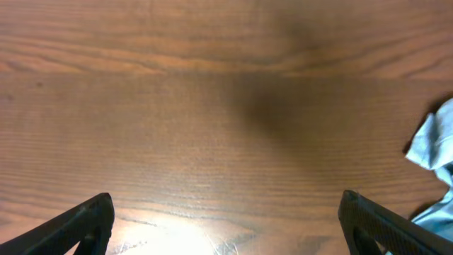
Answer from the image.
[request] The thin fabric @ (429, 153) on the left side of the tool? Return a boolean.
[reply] False
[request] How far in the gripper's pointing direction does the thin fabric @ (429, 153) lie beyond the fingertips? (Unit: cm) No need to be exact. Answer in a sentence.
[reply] Along the gripper's pointing direction, the thin fabric @ (429, 153) lies ahead of the fingertips by 15 cm.
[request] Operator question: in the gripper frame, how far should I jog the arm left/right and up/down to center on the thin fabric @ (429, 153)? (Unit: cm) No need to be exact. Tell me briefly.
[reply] The gripper should go 23 cm right and 6 cm down.
